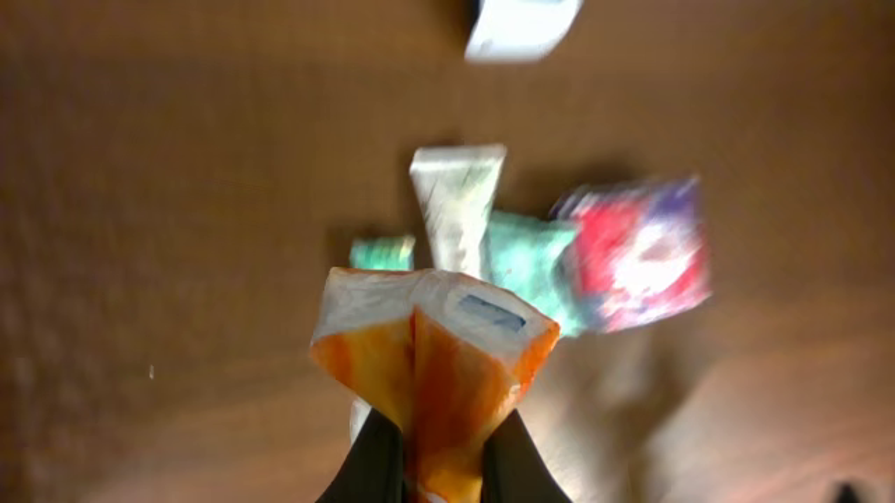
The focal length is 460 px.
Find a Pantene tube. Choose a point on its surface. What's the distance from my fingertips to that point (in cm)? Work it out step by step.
Where the fingertips would meet: pixel (445, 413), depth ≈ 9.5 cm
Pantene tube: pixel (455, 172), depth ≈ 38.7 cm
Forward = object depth - fingertip depth = 38.7 - 9.5 = 29.2 cm
Right of the fingertips ≈ 0.6 cm
Down from the fingertips ≈ -10.2 cm
Straight-line distance = √(forward² + right² + down²) = √(29.2² + 0.6² + (-10.2)²) = 30.9 cm
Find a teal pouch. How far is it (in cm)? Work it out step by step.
Location: (383, 253)
Edges: (351, 253), (411, 253)
Size in the image = 411 - 351 = 60 px
True size ≈ 4.9 cm
Distance from the camera = focal length × true size / size in the image = 460 × 4.9 / 60 = 37.6 cm
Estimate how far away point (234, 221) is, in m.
0.36
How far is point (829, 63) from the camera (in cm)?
58.7
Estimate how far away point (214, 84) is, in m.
0.35
